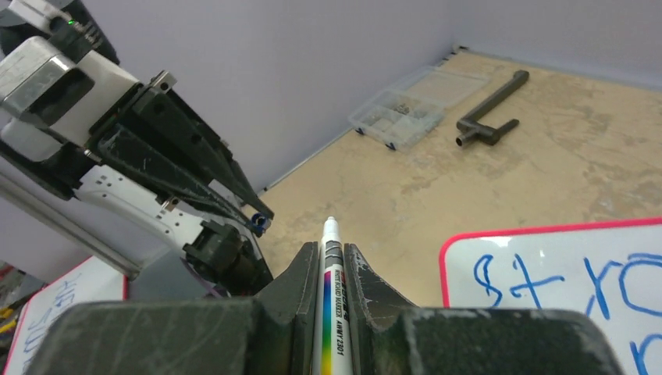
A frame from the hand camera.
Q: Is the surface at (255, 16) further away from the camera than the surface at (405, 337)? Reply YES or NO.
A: YES
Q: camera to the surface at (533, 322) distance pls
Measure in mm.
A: 32 millimetres
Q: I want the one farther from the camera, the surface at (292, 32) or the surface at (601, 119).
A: the surface at (292, 32)
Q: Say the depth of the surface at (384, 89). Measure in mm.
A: 877 millimetres
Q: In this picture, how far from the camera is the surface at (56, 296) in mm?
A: 862 millimetres
